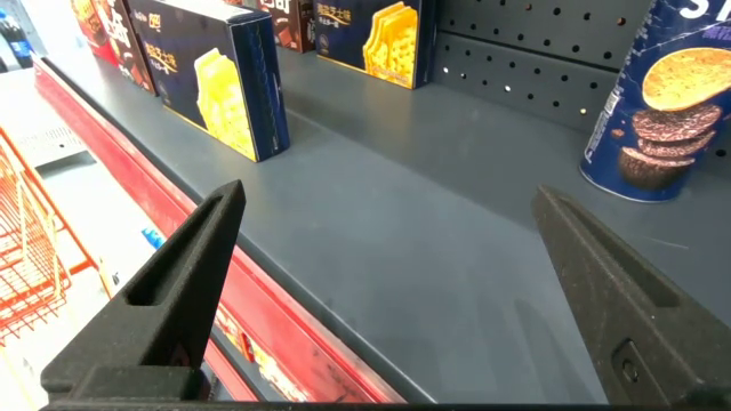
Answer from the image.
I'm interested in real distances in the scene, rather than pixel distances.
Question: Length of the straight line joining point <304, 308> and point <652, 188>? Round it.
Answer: I'd say 0.26 m.

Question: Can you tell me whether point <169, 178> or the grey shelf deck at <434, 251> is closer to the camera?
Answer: It's the grey shelf deck at <434, 251>.

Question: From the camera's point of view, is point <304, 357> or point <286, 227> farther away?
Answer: point <286, 227>

